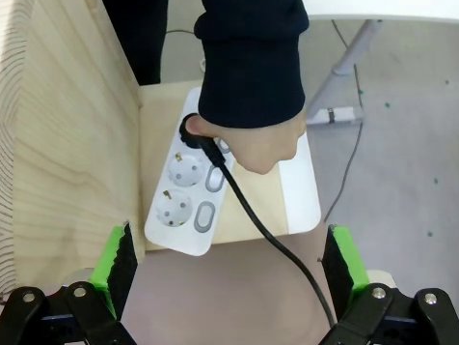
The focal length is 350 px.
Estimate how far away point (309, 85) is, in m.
1.482
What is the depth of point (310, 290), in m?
0.404
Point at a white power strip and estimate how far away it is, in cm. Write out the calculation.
Position in the image: (185, 210)
Edge pixels: (165, 162), (225, 181)
Span in pixels = sqrt((225 - 165)^2 + (181 - 162)^2) = 63 px
Actual span: about 6.6 cm
Depth = focal length * actual span / span in pixels = 350 * 6.6 / 63 = 36.7 cm
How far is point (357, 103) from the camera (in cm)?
145.3
